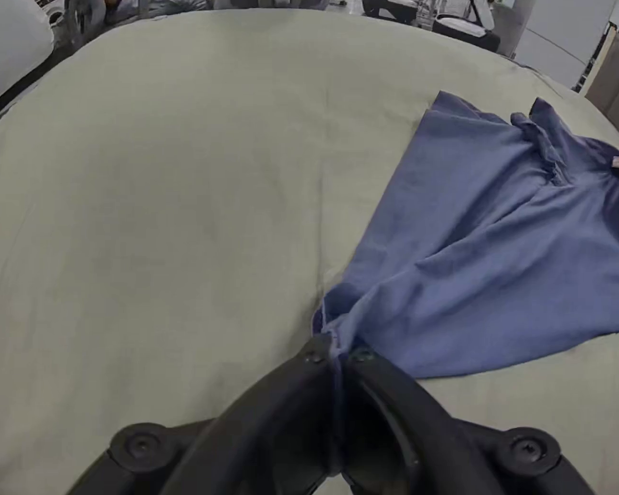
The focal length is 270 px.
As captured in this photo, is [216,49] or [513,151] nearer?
[513,151]

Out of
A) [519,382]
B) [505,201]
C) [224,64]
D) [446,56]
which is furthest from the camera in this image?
[446,56]

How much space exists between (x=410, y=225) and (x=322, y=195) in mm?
74

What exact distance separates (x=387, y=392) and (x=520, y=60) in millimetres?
3497

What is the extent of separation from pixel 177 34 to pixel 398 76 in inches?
21.32

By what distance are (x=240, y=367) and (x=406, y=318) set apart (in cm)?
10.0

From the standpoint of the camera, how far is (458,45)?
1.921 ft

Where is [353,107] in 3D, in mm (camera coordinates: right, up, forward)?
(51, 169, 295)

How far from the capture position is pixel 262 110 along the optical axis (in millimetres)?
280

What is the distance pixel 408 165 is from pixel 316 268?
0.14 metres

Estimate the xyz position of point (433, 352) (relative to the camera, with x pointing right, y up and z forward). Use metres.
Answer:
(0.072, -0.064, 0.143)

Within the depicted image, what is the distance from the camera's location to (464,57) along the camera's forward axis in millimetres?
507

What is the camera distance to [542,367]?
14.2cm

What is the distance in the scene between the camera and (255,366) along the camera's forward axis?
0.15 m

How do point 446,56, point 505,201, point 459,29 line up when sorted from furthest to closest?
point 459,29 > point 446,56 > point 505,201

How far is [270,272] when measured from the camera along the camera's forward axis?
0.18 metres

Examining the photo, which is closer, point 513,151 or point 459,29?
point 513,151

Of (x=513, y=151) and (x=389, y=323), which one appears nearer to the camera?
(x=389, y=323)

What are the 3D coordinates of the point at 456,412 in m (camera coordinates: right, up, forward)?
(0.087, -0.104, 0.132)

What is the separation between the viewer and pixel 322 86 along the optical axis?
0.32 m

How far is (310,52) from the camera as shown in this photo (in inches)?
15.52

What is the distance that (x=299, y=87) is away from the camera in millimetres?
314

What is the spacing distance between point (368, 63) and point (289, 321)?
435mm
